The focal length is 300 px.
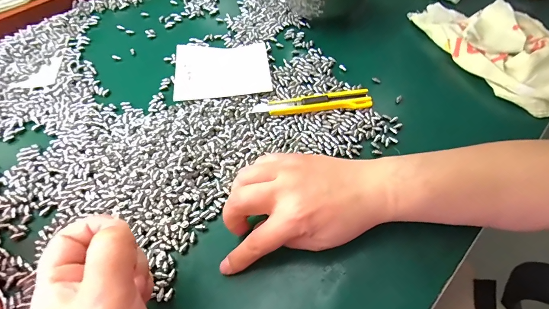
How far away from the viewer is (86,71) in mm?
386

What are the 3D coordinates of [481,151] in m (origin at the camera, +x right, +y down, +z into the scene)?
(0.177, -0.002, 0.251)

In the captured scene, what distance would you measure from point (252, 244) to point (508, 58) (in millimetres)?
357

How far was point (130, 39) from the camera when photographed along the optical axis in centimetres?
42.2

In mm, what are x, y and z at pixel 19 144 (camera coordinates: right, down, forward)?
(-265, -10, 331)

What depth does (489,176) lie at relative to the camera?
0.24m

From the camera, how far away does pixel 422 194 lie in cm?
22.6

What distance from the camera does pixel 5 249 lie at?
0.883 feet

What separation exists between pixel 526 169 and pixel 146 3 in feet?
1.69

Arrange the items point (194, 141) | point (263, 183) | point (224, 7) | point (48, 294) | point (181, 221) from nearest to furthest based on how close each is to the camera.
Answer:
point (48, 294)
point (263, 183)
point (181, 221)
point (194, 141)
point (224, 7)

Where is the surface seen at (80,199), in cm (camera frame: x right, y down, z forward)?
(-17.9, 4.2, 28.9)

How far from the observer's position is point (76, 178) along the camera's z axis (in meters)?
0.30

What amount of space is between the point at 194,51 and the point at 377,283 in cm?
33.3

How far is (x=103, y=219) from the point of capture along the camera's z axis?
19.4 centimetres

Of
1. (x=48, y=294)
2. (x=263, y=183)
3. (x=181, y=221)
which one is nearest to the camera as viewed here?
(x=48, y=294)

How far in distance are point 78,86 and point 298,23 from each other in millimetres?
288

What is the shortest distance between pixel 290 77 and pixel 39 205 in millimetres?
286

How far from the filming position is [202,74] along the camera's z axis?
0.37 meters

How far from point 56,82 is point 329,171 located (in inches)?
13.56

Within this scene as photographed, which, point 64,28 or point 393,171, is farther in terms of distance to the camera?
point 64,28

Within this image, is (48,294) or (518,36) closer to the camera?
(48,294)

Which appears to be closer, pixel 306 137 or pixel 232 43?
pixel 306 137

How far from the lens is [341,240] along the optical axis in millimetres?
233
